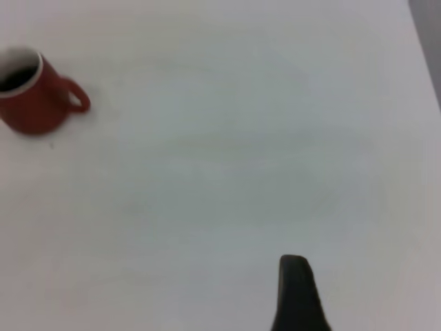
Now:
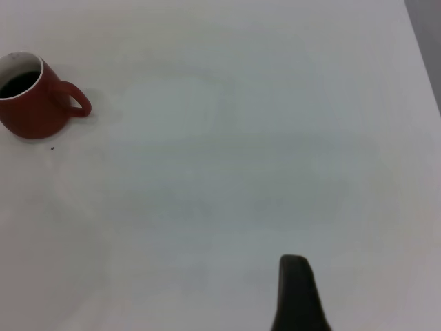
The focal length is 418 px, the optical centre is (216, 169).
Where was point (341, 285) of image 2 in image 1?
[340, 283]
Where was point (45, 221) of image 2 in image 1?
[44, 217]
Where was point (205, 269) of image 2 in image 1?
[205, 267]
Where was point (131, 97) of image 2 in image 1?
[130, 93]
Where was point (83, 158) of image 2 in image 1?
[82, 155]
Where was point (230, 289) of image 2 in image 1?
[229, 287]
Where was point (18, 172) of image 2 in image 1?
[17, 167]
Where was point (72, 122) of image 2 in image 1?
[71, 118]
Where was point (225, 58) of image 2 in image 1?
[225, 54]
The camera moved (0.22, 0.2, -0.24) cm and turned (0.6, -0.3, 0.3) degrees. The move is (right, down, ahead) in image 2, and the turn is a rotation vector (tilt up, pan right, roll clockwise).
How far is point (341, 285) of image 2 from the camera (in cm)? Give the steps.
Match in image 1: (340, 283)
Lens distortion: small
Without the rotation = (340, 283) rotated by (-0.6, 0.3, -0.3) degrees = (343, 287)
Shift in x = 343 - 341 = 2 px, too small to triangulate
Depth by eye: about 46.3 cm
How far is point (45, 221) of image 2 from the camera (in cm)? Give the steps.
Match in image 1: (44, 217)
Lens distortion: small
Without the rotation = (44, 217) rotated by (-0.6, 0.3, -0.3) degrees = (47, 222)
Shift in x = 47 - 45 = 2 px, too small to triangulate
Depth by eye: about 51.7 cm
